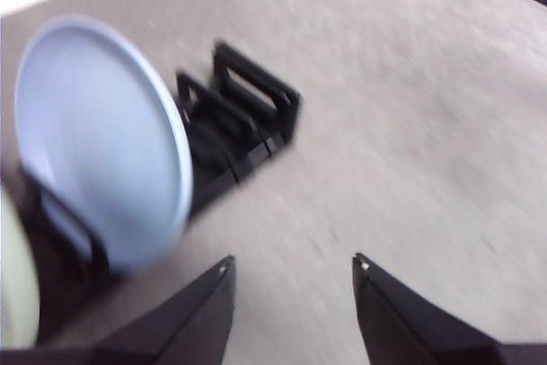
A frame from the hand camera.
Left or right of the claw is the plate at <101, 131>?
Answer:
Hmm, left.
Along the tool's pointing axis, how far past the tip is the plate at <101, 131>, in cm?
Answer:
21.5 cm in the pointing direction.
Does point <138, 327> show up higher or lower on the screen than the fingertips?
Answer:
In the photo, point <138, 327> appears lower than the fingertips.
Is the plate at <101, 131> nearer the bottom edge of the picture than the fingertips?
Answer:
No.
